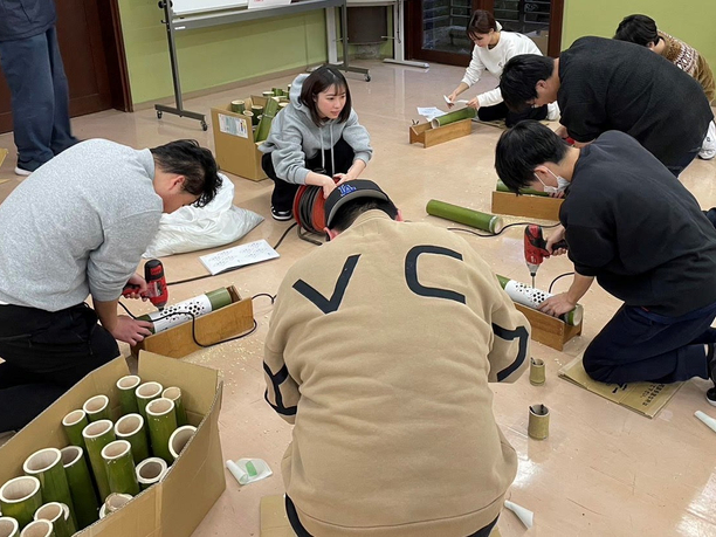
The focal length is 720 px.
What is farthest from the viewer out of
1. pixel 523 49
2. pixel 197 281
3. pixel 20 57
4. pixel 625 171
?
pixel 523 49

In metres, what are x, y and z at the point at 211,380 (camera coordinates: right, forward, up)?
(-0.36, 1.77, -0.27)

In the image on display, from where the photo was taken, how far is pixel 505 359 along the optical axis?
1.46 m

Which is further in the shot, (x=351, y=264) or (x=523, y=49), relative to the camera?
(x=523, y=49)

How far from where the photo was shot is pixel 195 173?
1952 mm

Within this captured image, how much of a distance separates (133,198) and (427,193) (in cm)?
215

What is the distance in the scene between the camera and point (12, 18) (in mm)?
3794

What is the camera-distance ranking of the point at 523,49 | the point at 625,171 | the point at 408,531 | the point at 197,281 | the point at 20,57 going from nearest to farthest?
1. the point at 408,531
2. the point at 625,171
3. the point at 197,281
4. the point at 20,57
5. the point at 523,49

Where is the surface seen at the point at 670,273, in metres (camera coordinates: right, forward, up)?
(0.88, 2.00, -0.01)

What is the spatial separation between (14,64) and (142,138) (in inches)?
38.5

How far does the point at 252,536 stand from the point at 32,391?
0.80 m

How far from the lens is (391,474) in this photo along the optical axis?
46.7 inches

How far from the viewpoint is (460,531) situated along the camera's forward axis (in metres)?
1.24

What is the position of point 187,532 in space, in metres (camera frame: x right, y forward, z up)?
(-0.41, 1.73, -0.63)

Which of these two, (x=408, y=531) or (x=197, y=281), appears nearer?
(x=408, y=531)

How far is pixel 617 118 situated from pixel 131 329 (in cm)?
203

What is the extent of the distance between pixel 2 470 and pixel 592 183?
161 centimetres

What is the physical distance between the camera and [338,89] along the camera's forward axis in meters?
3.06

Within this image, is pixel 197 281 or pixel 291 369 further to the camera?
pixel 197 281

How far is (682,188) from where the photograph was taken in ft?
6.72

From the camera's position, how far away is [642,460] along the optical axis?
1949mm

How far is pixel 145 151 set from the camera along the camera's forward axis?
192cm

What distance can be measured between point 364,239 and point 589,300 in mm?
1700
